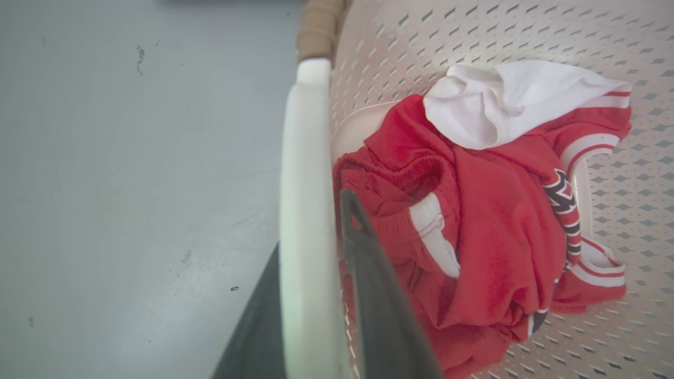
What depth does the camera see the spot at column 515, row 119 at in cm? Round it.
Answer: approximately 20 centimetres
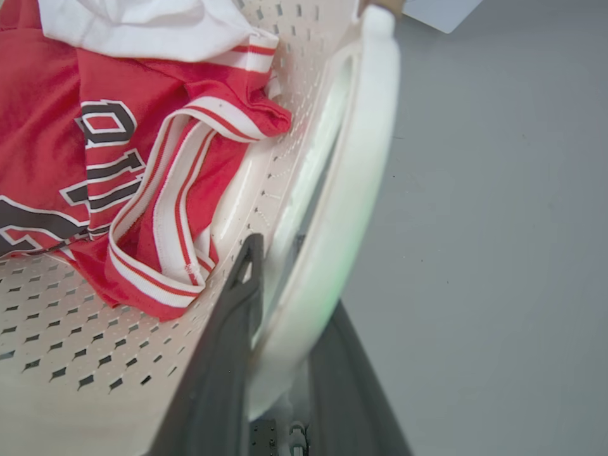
What depth does the camera see the spot at column 242, row 68 at in cm? Round it.
Answer: approximately 18 centimetres
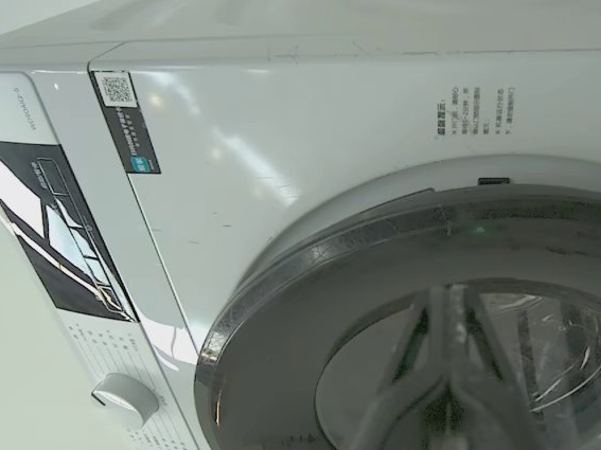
What depth does the camera see the spot at column 510, row 60 at in cm? Round it.
Answer: approximately 30 centimetres
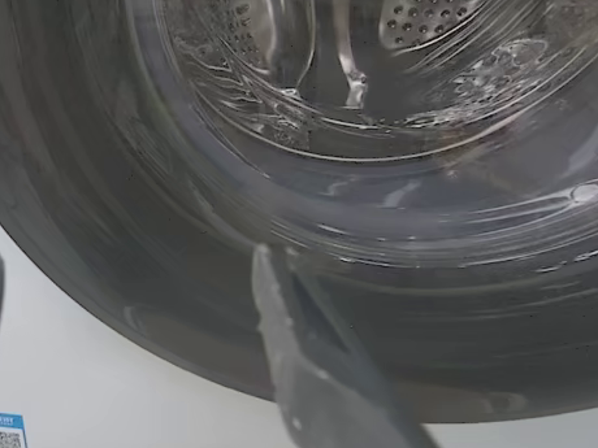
What depth does the camera see the spot at column 57, row 178 at in cm? Round it.
Answer: approximately 31 centimetres
